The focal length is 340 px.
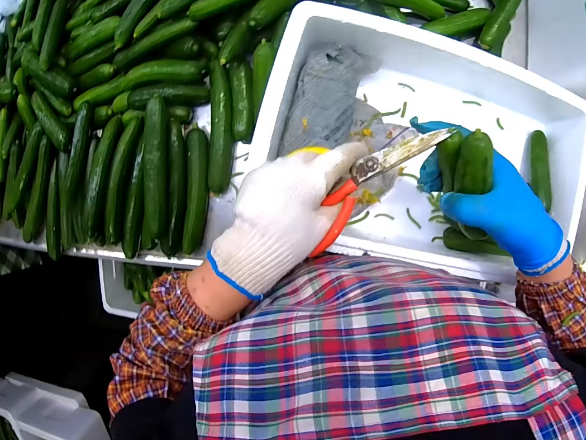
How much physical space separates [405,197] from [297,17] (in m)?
0.276

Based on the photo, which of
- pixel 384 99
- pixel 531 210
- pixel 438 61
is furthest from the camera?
pixel 384 99

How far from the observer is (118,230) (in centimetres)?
46.4

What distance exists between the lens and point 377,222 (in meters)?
0.452

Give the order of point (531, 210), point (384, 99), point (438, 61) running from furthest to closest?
point (384, 99) > point (438, 61) > point (531, 210)

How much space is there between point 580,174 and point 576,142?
0.048 metres

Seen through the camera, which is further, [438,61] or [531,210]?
[438,61]

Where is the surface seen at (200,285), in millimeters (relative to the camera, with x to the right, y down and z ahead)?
(-83, 56, 291)

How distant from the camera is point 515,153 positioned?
0.433m

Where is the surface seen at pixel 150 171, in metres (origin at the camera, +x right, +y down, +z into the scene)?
(-0.195, -0.063, 0.430)

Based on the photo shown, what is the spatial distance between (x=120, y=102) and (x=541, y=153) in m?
0.634

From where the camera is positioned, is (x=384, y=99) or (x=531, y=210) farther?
(x=384, y=99)

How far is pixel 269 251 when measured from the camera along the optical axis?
0.272m

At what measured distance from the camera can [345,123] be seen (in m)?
0.403

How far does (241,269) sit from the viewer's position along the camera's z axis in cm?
27.7

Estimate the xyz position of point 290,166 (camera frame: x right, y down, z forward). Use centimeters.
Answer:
(-0.3, -4.2, 27.5)

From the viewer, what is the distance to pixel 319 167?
27.5 cm

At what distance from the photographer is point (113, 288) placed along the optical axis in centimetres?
100.0

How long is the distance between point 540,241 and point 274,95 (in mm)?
301

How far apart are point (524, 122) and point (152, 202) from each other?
54.8cm

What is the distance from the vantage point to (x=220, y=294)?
28.3 centimetres

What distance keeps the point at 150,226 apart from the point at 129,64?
234 mm
